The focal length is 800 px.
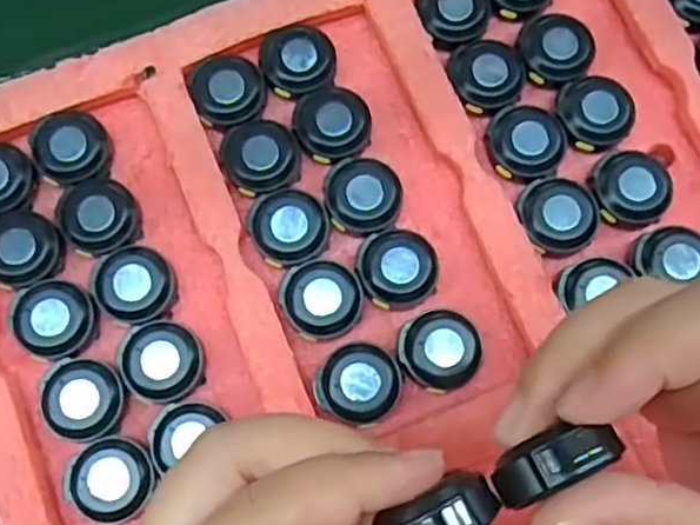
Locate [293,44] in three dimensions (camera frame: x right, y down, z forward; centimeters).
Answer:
(-2.2, -8.7, 31.5)

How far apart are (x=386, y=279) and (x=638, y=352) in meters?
0.133

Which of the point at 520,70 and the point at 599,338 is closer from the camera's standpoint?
the point at 599,338

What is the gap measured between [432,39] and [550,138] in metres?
0.063

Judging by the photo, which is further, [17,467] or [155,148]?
[155,148]

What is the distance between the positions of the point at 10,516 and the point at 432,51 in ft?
0.759

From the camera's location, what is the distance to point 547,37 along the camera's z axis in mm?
321

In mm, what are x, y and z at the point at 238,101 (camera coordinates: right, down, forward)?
(-44, -63, 311)

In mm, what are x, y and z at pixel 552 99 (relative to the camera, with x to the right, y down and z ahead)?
(81, -65, 319)

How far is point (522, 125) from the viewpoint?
309mm

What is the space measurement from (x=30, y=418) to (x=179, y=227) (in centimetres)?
8.9

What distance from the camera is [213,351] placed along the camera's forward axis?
29.8 cm

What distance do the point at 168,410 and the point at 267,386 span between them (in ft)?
0.120

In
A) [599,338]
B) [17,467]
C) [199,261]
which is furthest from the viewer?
[199,261]

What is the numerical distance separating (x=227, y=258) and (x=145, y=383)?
5.4 centimetres

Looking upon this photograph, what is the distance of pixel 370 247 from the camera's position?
300mm

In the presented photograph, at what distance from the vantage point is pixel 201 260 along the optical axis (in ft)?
1.005

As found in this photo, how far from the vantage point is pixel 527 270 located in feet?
0.970

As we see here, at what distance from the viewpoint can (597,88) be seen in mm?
316

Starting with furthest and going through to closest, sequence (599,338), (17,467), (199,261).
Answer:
(199,261)
(17,467)
(599,338)

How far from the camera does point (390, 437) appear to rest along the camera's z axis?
0.925ft

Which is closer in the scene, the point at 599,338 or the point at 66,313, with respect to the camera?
the point at 599,338

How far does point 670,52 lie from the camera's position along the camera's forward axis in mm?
321
